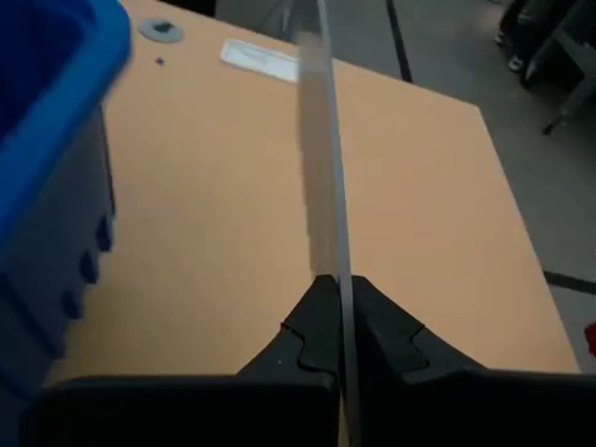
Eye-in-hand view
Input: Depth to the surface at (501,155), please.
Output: 220.5 cm
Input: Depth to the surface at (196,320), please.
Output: 39.5 cm
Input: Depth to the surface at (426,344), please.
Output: 6.8 cm
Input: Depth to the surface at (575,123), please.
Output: 275.9 cm
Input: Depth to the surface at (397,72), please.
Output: 244.2 cm
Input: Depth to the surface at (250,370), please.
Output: 6.0 cm
